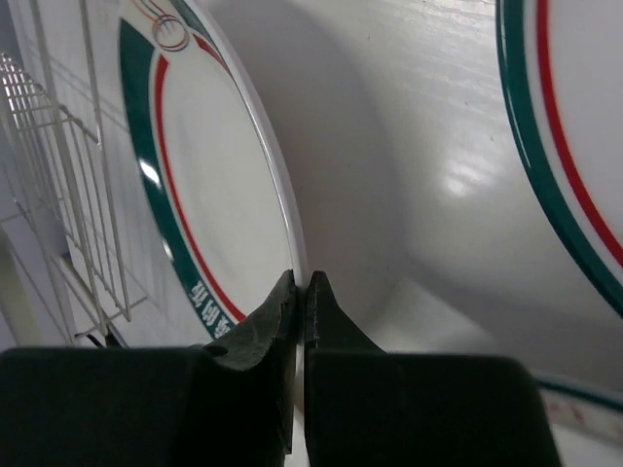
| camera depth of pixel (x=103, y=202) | 397 millimetres |
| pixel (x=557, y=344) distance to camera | 116 millimetres |
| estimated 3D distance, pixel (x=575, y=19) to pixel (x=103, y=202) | 420 millimetres |
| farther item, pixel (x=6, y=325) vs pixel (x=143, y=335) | Pixel (x=6, y=325) |
